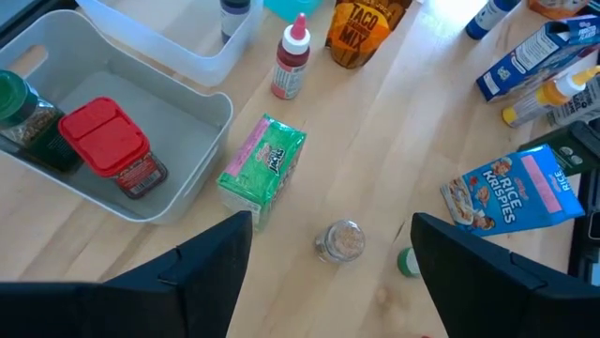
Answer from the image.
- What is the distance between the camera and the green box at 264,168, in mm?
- It's roughly 224mm from the lens.
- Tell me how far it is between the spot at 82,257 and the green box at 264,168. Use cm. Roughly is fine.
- Roughly 21cm.
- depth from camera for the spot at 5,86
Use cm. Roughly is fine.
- About 21cm.
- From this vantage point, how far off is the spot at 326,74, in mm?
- Roughly 415mm.
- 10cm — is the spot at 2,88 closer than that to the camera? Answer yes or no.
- no
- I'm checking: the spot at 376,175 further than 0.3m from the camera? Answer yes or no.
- yes
